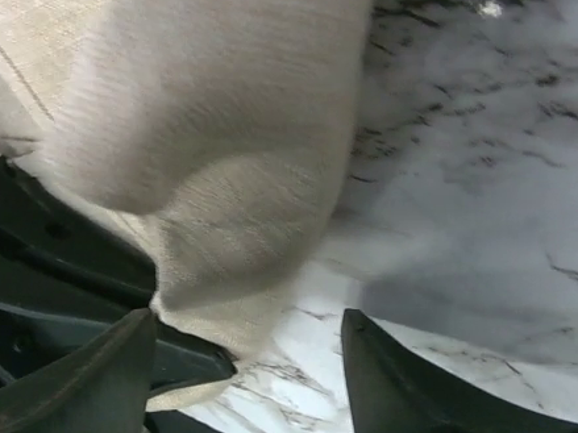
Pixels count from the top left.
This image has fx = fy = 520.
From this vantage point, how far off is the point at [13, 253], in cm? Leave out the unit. 18.1
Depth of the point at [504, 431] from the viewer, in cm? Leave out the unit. 6.4
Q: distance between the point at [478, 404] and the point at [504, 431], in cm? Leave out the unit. 1.6
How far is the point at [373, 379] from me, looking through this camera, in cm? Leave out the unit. 10.8
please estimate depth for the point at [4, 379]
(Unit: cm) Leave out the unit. 18.1
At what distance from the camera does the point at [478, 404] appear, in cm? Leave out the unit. 8.0
